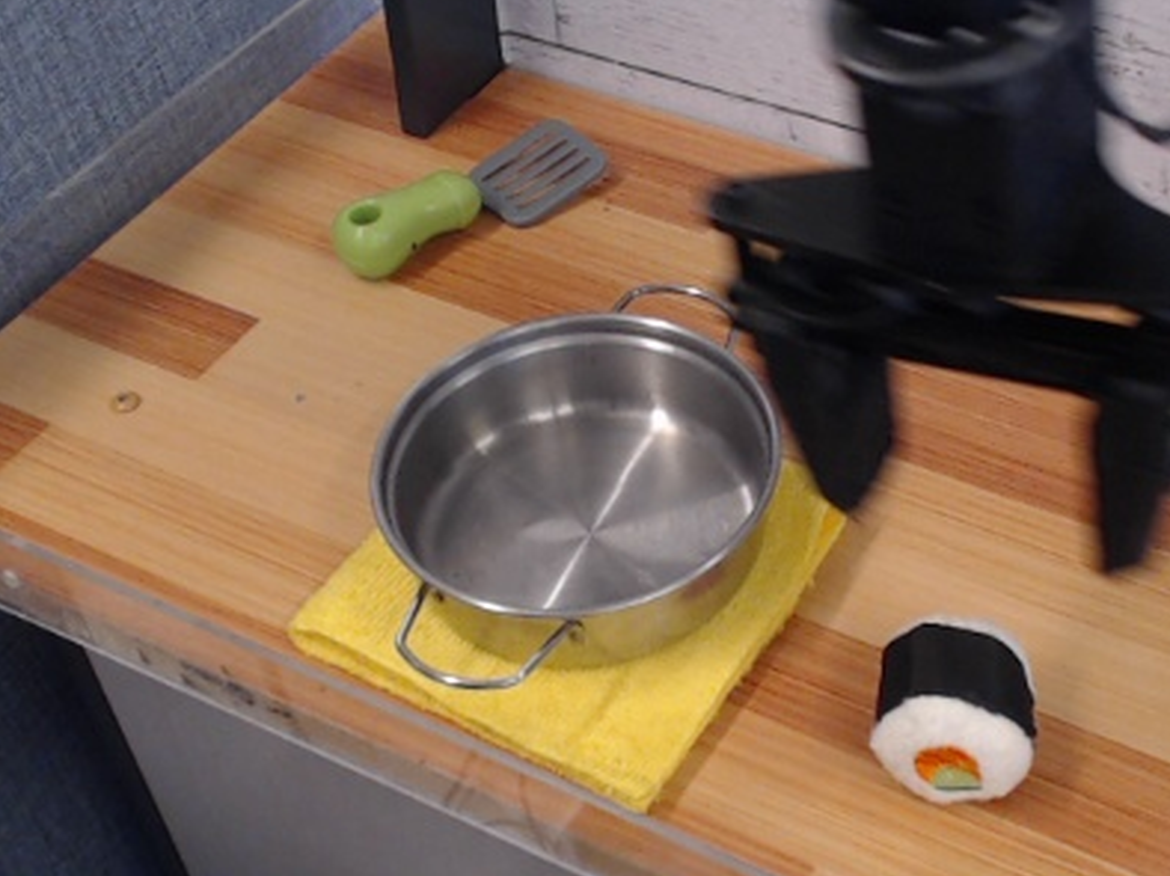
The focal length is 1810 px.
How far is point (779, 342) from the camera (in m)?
0.333
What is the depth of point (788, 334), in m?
0.330
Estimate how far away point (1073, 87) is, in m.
0.304
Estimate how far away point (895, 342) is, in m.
0.334
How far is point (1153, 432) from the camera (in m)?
0.308
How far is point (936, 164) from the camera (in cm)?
29.3
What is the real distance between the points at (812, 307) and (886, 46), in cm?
6.8
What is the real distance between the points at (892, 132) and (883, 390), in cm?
8.3
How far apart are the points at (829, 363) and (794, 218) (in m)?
0.029
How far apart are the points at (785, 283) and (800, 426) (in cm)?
2.9
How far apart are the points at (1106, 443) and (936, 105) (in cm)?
6.9
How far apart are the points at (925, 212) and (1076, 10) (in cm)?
4.2
